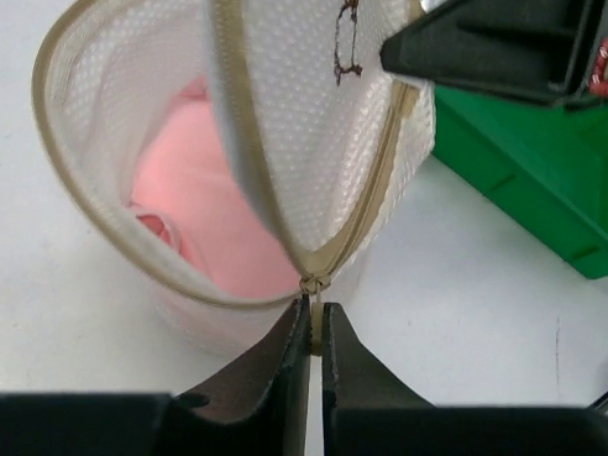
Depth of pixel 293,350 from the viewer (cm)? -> 10.1 cm.
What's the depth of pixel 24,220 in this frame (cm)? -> Approximately 28.8 cm.
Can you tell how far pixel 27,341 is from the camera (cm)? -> Roughly 26.3 cm.
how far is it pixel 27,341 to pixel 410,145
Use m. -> ~0.222 m
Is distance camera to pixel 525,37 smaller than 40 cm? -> Yes.
